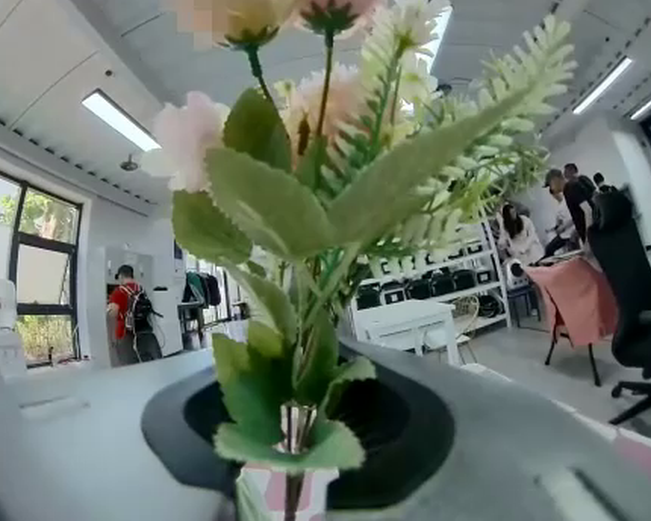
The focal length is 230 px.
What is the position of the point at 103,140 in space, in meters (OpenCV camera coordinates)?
(-2.446, -1.251, 1.630)

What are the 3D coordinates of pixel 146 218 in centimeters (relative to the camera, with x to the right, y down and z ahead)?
(-323.5, -66.6, 338.3)

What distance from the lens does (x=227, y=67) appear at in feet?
4.519

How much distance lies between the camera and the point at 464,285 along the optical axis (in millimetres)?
2674

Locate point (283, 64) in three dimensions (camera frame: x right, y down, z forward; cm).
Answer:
(-32.5, -164.3, 148.6)

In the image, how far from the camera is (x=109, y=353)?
195.8 centimetres

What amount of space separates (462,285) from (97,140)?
4617mm

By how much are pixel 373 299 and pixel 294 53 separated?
262.2 cm

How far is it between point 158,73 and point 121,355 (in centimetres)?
301.8

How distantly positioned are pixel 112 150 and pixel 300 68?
7.780 ft

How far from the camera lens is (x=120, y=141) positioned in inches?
69.02

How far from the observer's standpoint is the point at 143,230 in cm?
330.5

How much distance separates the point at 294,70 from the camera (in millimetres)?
1582

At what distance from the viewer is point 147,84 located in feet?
3.802

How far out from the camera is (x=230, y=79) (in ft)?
4.948

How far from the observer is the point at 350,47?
1.430m
